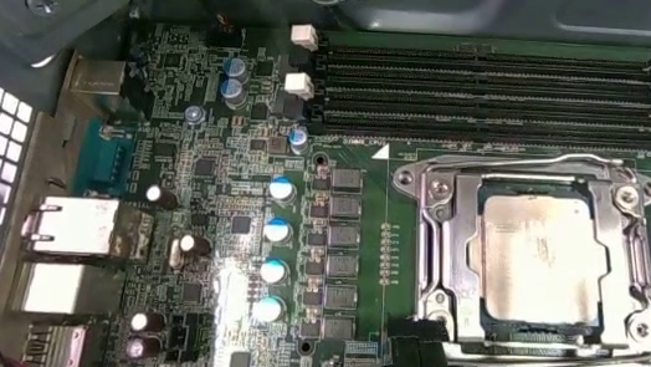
**To lose sight of the cpu as quickly as possible by panning, which way should the camera go, right or left?**
left

**Would turning the camera to the right make the cpu drift toward the edge of the frame?**
no

**In normalised coordinates running from -1 at the left edge to +1 at the right edge, is the green motherboard at pixel (215, 161)'s horizontal coordinate positive or negative?**
negative

